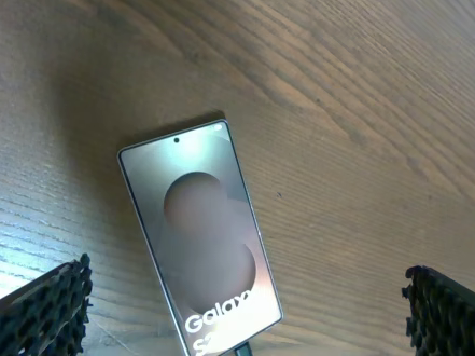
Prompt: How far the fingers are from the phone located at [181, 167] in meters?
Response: Close to 0.151 m.

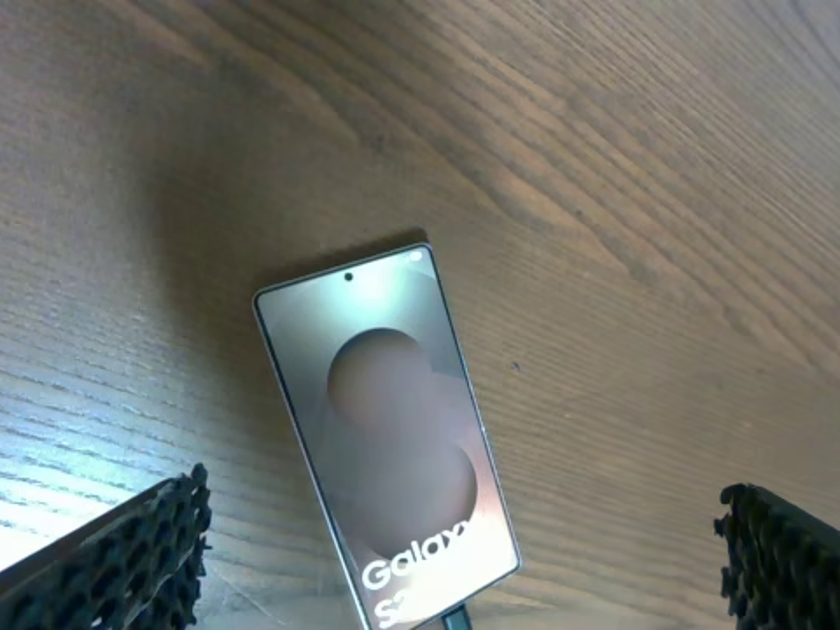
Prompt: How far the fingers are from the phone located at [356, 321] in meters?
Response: Close to 0.150 m.

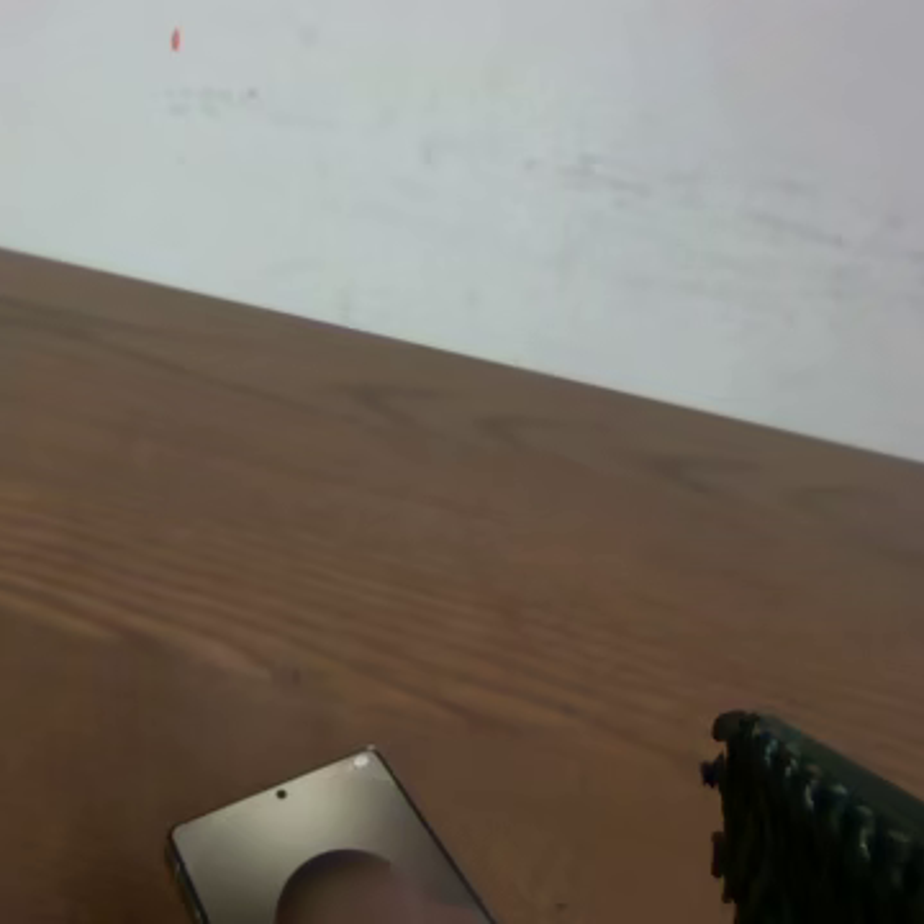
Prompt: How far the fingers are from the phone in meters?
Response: Close to 0.178 m.

